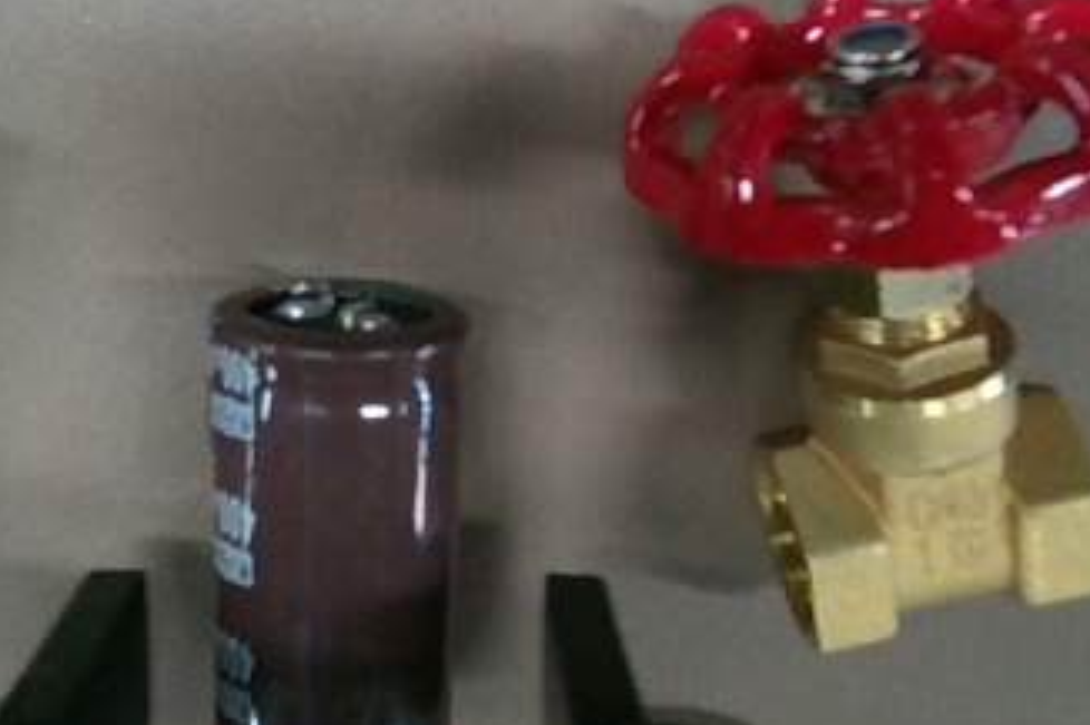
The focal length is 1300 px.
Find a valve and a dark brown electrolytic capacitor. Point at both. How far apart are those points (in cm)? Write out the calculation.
Valve: pixel (891, 141), depth ≈ 11.7 cm
Dark brown electrolytic capacitor: pixel (332, 369), depth ≈ 13.6 cm
Offset across the image ≈ 5.7 cm
Depth offset = 13.6 - 11.7 = 1.9 cm
Straight-line distance = √(offset across the image² + depth offset²) = √(5.7² + 1.9²) = 6.0 cm
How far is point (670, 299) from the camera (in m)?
0.161
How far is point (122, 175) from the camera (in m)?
0.160
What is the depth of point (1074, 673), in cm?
16.9
